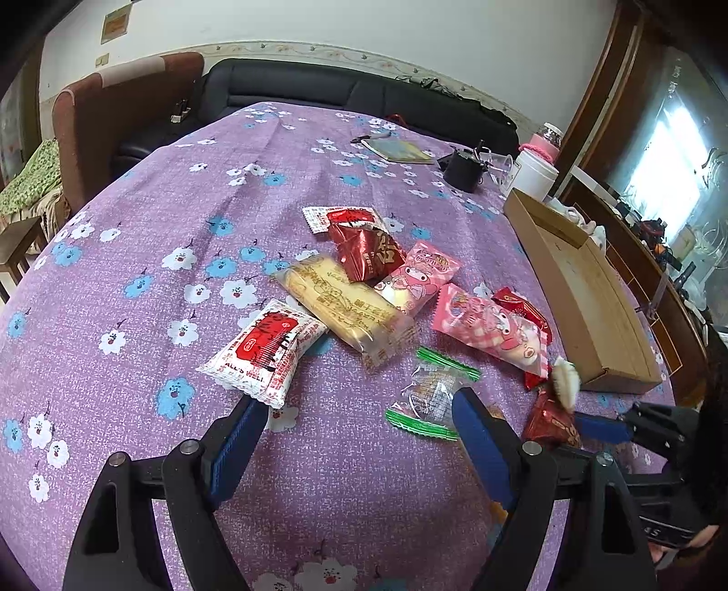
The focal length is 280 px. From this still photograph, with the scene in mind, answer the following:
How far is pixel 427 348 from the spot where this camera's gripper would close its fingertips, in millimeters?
63

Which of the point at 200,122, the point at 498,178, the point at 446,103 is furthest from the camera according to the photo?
the point at 446,103

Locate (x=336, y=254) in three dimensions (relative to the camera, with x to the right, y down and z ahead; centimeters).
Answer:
(-1.8, -4.6, 21.4)

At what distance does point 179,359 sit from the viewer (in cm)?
12.8

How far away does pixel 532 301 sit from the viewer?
248mm

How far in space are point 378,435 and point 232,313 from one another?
10.8cm

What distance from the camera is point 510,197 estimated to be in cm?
34.8

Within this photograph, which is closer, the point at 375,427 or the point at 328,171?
the point at 375,427

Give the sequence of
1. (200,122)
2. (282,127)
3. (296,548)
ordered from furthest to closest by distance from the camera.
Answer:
1. (200,122)
2. (282,127)
3. (296,548)

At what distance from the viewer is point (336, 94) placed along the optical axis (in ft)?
3.515

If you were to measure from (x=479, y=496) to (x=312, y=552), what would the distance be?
9.4 centimetres

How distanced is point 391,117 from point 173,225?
1.110m

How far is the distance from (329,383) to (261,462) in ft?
0.182

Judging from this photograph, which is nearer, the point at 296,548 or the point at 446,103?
the point at 296,548

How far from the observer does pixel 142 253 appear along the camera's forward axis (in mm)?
159

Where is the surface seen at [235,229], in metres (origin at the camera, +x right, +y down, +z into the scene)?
(-0.100, -0.067, 0.200)

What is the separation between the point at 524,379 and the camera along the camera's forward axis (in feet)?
0.591

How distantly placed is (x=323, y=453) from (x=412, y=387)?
0.061 metres

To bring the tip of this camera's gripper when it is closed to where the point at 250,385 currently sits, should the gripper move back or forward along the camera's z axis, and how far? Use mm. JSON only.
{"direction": "back", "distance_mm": 23}

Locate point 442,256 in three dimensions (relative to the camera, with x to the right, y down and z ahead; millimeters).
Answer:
(64, -44, 207)

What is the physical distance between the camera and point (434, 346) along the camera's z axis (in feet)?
0.593

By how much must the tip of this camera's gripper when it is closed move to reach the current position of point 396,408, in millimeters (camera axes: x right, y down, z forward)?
(20, 17, 15)

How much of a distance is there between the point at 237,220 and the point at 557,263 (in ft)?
1.040

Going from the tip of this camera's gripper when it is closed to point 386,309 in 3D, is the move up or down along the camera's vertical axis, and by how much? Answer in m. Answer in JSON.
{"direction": "up", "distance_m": 0.037}

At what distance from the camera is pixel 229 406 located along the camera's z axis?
4.81 inches

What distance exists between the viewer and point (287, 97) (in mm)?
1058

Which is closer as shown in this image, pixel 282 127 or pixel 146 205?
pixel 146 205
